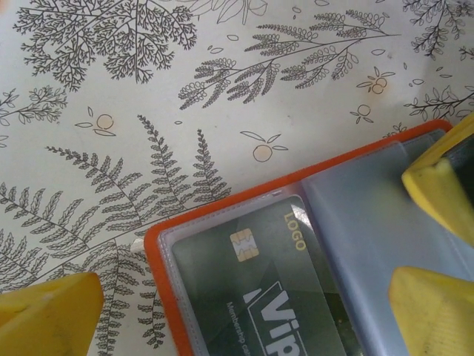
(1) The card holder at pixel <370, 222> right of the gripper?
(a) No
(b) Yes
Solution: (b)
(2) Depth estimate for the card holder at pixel <370, 222>, please.
(a) 4.6 inches
(b) 2.2 inches
Solution: (a)
